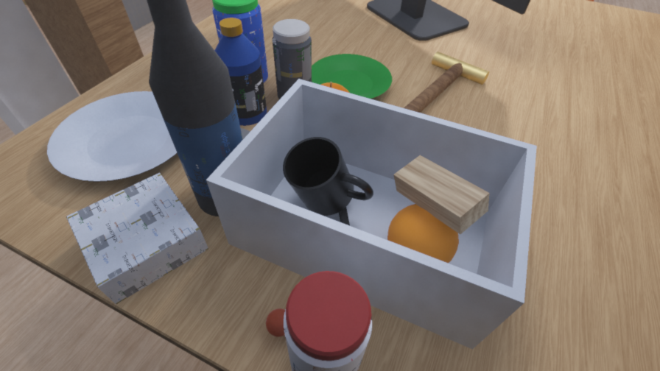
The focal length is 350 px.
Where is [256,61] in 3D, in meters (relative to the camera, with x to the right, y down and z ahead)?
(-0.109, -0.184, 0.523)

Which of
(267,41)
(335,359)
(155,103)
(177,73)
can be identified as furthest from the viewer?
(267,41)

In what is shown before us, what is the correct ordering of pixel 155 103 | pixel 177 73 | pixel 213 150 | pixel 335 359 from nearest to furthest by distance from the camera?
pixel 335 359
pixel 177 73
pixel 213 150
pixel 155 103

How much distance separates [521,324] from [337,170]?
262 millimetres

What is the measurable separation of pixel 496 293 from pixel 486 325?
0.060m

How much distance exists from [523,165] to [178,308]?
40.6 cm

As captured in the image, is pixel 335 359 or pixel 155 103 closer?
pixel 335 359

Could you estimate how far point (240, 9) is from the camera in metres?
0.548

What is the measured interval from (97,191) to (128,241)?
15.1 cm

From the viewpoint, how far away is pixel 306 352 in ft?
0.761

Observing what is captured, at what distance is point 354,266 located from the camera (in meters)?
0.346

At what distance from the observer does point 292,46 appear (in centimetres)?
54.1

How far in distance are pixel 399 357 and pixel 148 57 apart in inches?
28.09

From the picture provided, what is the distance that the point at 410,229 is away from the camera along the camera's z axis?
374 mm

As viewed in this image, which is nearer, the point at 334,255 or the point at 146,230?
the point at 334,255

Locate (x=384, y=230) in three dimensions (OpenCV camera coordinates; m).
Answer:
(0.070, 0.058, 0.457)

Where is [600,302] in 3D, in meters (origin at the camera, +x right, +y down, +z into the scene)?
(0.310, 0.135, 0.404)

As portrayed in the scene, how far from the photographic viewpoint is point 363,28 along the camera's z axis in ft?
2.724

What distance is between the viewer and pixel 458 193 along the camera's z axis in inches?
13.96

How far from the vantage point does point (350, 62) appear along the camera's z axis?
0.707 m

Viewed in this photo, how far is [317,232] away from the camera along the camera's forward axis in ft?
1.087

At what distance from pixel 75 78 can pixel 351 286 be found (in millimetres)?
1842

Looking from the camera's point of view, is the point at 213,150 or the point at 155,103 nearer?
the point at 213,150
